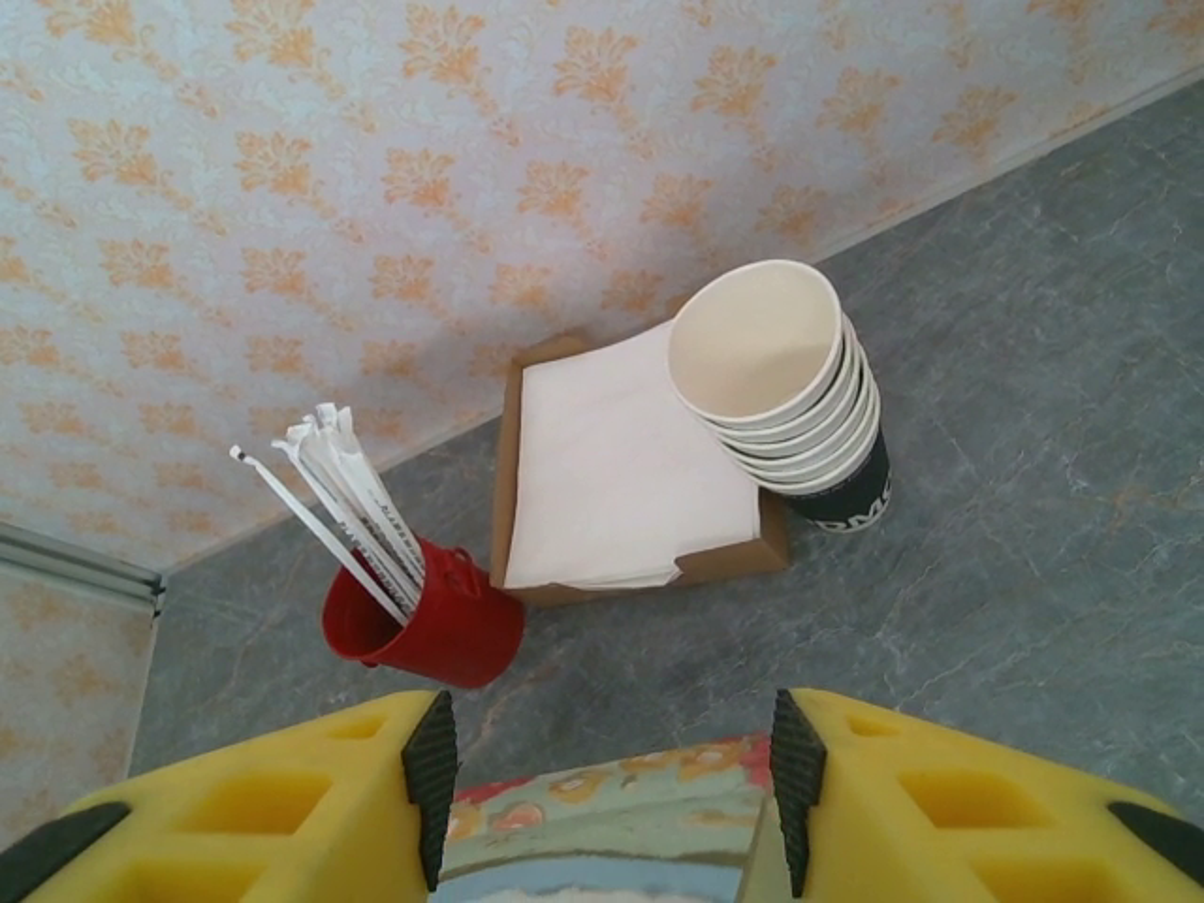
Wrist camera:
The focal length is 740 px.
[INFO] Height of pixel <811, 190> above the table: 45mm
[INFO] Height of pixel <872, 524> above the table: 0mm
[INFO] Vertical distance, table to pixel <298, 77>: 318mm
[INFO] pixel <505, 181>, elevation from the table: 186mm
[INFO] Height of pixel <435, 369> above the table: 63mm
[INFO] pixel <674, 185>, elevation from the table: 111mm
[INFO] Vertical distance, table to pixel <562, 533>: 45mm
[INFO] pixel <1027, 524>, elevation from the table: 0mm
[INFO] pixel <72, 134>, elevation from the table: 368mm
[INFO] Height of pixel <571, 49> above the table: 239mm
